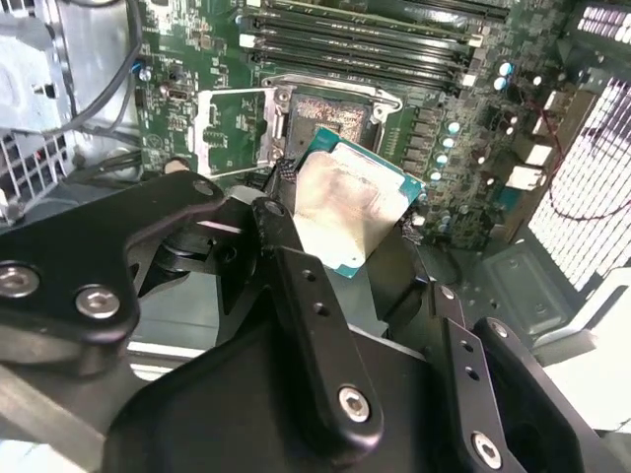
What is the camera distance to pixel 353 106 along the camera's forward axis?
28.4 centimetres

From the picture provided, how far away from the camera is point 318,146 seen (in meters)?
0.135

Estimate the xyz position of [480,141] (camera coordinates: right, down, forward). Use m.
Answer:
(0.129, -0.072, 0.300)

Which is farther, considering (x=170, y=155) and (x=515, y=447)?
(x=170, y=155)

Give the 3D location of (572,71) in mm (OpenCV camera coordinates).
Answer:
(177, -112, 264)

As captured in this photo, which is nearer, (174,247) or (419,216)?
(174,247)

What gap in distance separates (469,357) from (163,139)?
0.284 meters

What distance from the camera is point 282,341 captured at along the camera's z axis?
7.5 centimetres

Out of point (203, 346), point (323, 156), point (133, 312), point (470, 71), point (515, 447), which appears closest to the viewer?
point (133, 312)

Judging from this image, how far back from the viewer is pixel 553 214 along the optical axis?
273 millimetres

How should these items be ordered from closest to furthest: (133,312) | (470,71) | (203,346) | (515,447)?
1. (133,312)
2. (515,447)
3. (203,346)
4. (470,71)

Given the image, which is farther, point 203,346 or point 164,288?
point 203,346

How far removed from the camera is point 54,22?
0.270m

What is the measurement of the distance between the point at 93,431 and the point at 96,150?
0.331 meters

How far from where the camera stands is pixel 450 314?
108mm

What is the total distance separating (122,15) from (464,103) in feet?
0.817

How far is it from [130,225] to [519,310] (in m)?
0.257

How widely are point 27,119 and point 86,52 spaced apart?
0.098 meters

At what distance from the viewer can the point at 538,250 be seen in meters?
0.282

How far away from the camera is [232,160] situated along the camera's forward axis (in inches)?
12.34

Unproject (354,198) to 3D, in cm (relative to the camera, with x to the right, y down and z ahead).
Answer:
(1.5, -1.3, 14.4)

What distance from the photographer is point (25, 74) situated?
20.0cm

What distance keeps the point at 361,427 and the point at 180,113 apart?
284mm
